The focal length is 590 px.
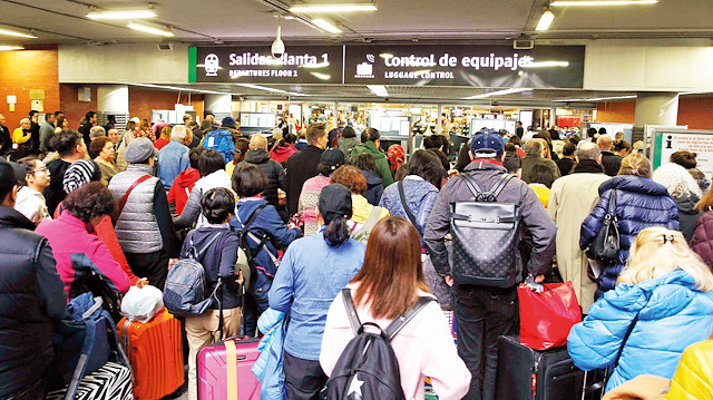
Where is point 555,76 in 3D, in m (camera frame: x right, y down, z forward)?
(3.09, -1.92, 9.21)

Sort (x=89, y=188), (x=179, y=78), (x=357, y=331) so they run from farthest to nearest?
(x=179, y=78) → (x=89, y=188) → (x=357, y=331)

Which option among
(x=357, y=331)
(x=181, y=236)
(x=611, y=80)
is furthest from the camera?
(x=611, y=80)

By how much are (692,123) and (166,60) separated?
40.0 feet

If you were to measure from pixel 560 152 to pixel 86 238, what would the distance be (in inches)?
305

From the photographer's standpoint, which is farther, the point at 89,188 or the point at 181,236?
the point at 181,236

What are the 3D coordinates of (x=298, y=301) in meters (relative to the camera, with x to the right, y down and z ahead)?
(-0.28, 0.49, 2.87)

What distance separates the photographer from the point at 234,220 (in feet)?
13.2

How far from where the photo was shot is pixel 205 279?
146 inches

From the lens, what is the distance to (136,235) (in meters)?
4.63

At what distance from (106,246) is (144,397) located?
1043mm

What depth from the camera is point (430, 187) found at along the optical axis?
4.62m

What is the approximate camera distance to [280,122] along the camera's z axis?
1426cm

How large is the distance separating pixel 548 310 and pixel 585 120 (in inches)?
782

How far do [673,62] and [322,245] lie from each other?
27.0 feet

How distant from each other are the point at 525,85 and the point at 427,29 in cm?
178

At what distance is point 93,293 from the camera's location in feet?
12.3

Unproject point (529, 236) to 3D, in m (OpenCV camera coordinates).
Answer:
(1.13, 0.24, 3.87)

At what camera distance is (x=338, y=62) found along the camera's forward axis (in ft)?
32.7

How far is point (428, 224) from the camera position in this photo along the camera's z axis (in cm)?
387

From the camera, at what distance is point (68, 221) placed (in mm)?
3586

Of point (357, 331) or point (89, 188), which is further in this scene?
point (89, 188)

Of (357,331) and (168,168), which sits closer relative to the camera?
(357,331)
